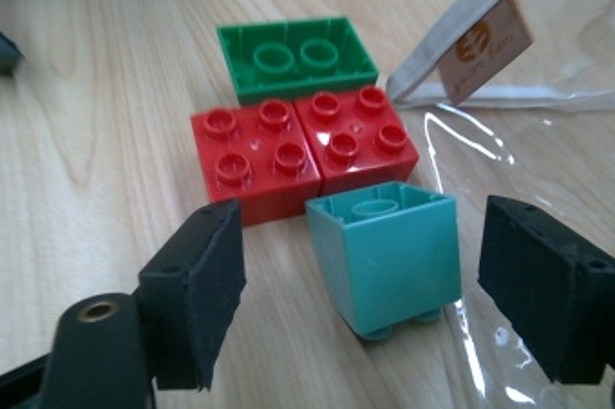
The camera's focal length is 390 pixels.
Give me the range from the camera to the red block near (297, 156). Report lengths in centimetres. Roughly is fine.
11 centimetres
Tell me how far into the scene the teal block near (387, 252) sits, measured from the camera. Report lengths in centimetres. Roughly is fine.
10 centimetres
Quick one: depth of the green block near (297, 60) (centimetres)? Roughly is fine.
13 centimetres
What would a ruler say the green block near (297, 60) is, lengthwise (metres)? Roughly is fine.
0.05 metres
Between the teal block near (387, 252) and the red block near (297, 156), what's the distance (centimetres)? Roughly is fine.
4 centimetres
